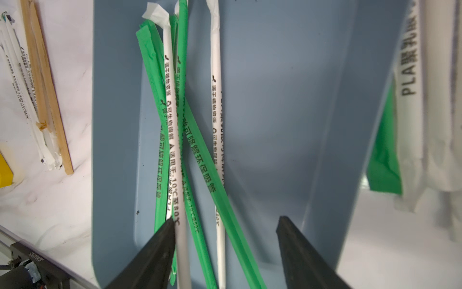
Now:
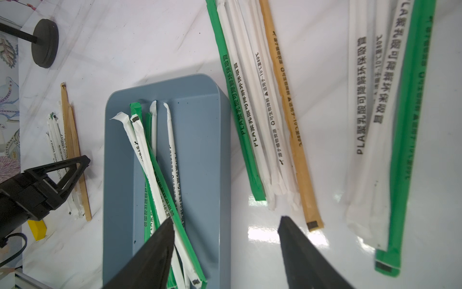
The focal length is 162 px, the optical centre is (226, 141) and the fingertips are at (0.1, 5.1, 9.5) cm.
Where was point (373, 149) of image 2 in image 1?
out of view
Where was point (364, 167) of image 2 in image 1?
out of view
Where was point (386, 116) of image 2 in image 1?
out of view
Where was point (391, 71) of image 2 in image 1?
out of view
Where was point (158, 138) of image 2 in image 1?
[189, 62]
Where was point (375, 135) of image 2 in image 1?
out of view
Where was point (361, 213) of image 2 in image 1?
out of view
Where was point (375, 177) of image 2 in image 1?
out of view
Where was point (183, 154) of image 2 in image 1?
[232, 95]
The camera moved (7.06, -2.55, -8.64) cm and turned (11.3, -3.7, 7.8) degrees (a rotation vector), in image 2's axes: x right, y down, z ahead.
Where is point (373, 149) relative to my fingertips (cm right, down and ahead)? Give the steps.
Match in image 1: out of view, so can't triangulate
Depth by eye ≈ 12.8 cm
Right of the camera = (x − centre x) × depth / focal length = (373 − 226) × 12.8 / 162 = 11.6 cm
Down from the camera = (y − centre y) × depth / focal length = (149 − 141) × 12.8 / 162 = 0.6 cm
Offset = (right, down, depth) − fingertips = (11.6, 0.6, 12.8) − (0.1, 5.1, 9.5) = (11.5, -4.5, 3.3) cm
Would closing now pinch that exact spot? no
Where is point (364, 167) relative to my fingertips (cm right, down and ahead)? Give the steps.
Match in image 1: out of view, so can't triangulate
Depth by eye ≈ 13.0 cm
Right of the camera = (x − centre x) × depth / focal length = (364 − 226) × 13.0 / 162 = 11.1 cm
Down from the camera = (y − centre y) × depth / focal length = (167 − 141) × 13.0 / 162 = 2.1 cm
Offset = (right, down, depth) − fingertips = (11.1, 2.1, 13.0) − (0.1, 5.1, 9.5) = (11.0, -3.0, 3.5) cm
Would closing now pinch that exact spot? no
